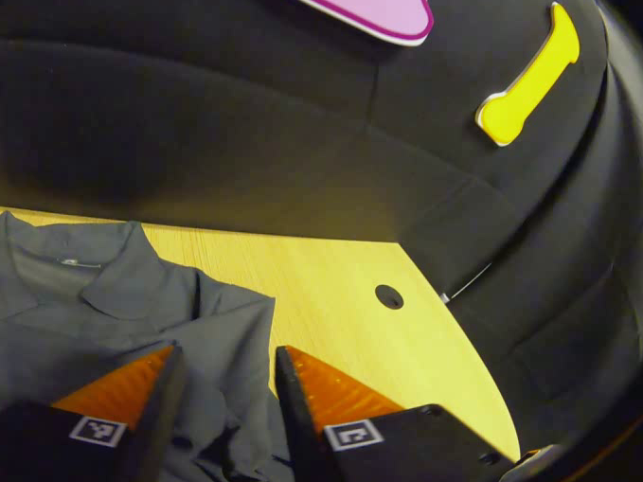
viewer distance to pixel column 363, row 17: 16.3 cm
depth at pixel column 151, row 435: 5.9 cm
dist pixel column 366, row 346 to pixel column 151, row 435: 33.3 cm
